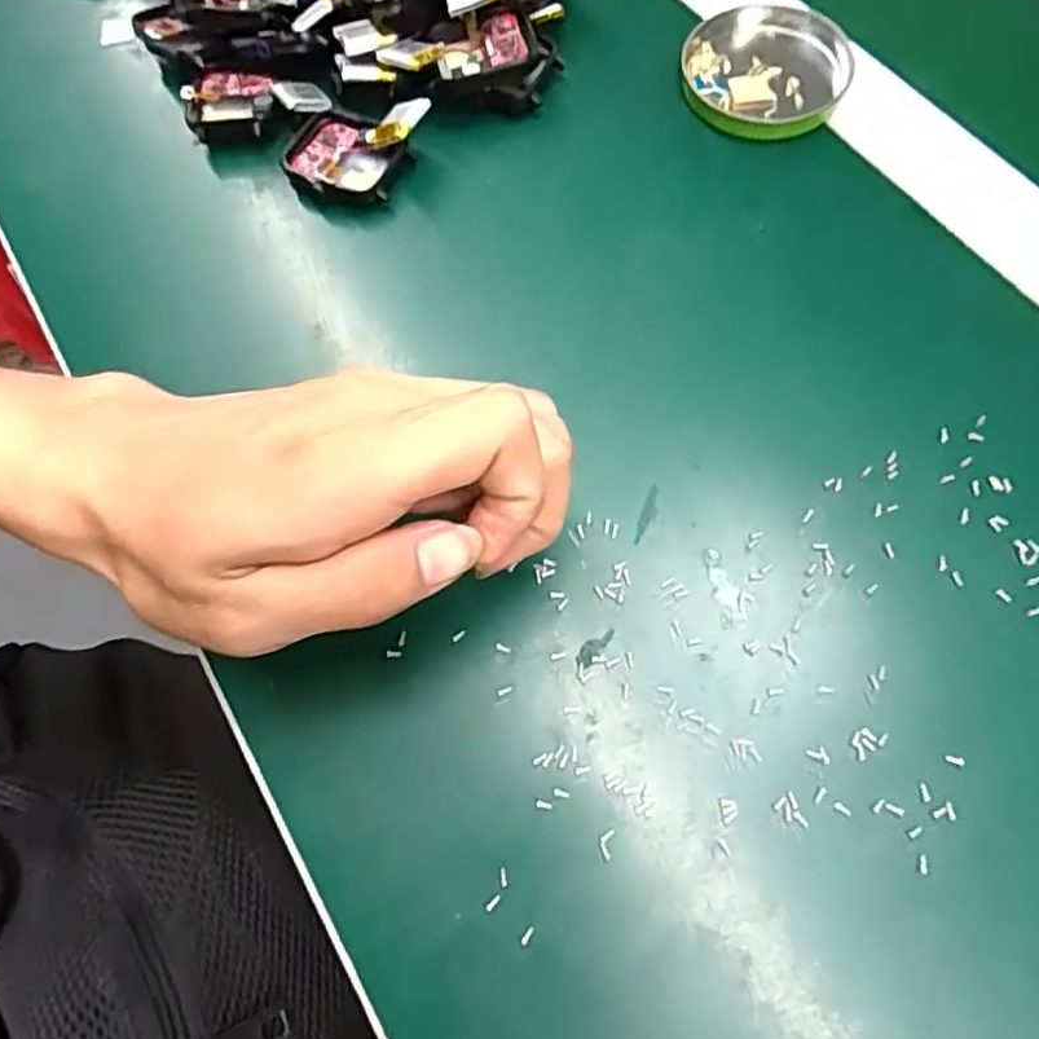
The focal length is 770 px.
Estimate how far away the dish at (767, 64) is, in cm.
31.5
